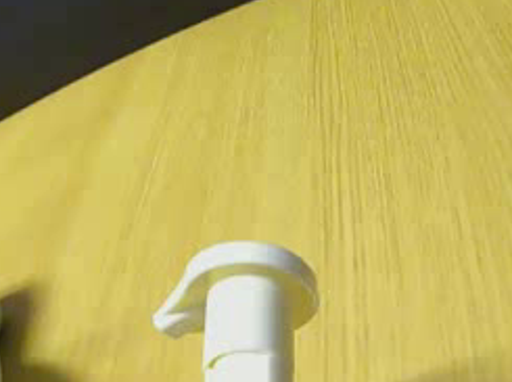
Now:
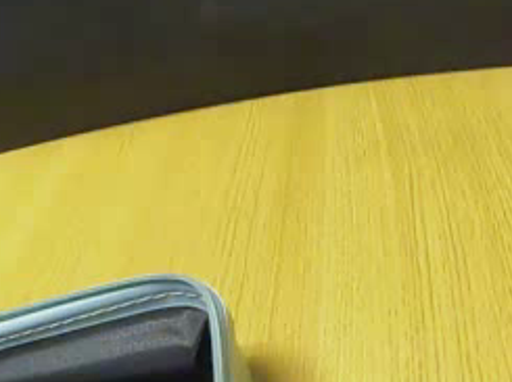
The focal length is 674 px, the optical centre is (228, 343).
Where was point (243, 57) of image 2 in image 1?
[70, 40]
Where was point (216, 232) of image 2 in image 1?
[32, 197]
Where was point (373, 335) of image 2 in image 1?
[92, 257]
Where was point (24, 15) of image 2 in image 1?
out of view
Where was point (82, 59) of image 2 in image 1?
out of view
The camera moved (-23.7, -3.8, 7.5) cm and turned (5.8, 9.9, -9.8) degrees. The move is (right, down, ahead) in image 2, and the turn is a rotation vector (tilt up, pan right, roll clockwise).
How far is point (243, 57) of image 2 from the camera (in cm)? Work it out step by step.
Same point in image 1: (70, 40)
Lens distortion: too large to triangulate
Depth ≈ 57.3 cm
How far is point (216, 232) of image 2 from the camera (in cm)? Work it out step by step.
Same point in image 1: (32, 197)
Lens distortion: too large to triangulate
Depth ≈ 46.6 cm
